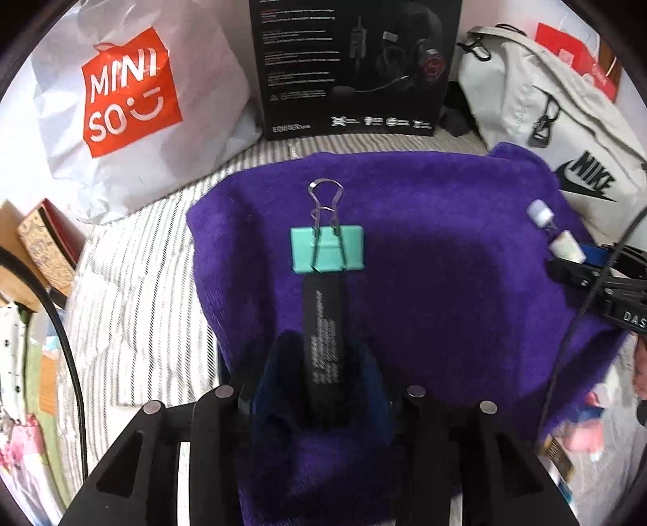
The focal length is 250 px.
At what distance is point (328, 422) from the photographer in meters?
0.10

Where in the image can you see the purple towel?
(444, 263)

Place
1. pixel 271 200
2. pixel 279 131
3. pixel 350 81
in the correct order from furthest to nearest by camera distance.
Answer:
pixel 279 131, pixel 350 81, pixel 271 200

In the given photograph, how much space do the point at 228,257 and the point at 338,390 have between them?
0.09m

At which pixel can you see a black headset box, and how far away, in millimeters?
(351, 69), 176 millimeters

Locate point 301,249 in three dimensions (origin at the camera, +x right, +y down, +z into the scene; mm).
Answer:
(-11, -19, 144)

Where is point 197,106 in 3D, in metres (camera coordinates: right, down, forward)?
(-0.094, -0.133, 0.138)

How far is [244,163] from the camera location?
0.22 m

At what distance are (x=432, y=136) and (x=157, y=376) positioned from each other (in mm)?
373

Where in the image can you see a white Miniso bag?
(121, 93)

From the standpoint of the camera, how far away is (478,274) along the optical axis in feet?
0.49

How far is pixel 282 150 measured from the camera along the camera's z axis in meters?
0.23

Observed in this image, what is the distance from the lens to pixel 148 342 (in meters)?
0.14

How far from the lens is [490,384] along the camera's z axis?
11.3 cm

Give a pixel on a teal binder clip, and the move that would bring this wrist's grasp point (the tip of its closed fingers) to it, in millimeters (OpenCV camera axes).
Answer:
(327,253), offset (4, -51, 14)

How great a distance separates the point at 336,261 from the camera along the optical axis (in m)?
0.15

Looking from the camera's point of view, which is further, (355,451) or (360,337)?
(360,337)

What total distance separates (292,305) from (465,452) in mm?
113

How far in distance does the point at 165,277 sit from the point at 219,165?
0.13m

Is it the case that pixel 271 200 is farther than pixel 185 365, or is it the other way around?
pixel 271 200

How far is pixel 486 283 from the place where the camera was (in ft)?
0.48
